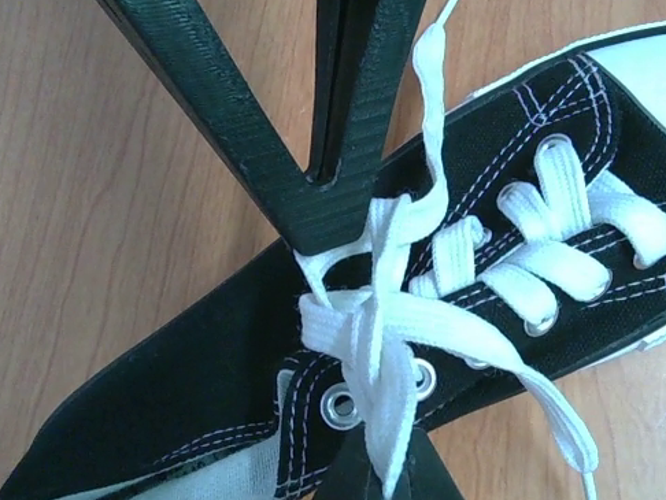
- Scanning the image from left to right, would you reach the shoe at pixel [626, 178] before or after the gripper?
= after
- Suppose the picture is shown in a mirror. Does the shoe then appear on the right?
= no
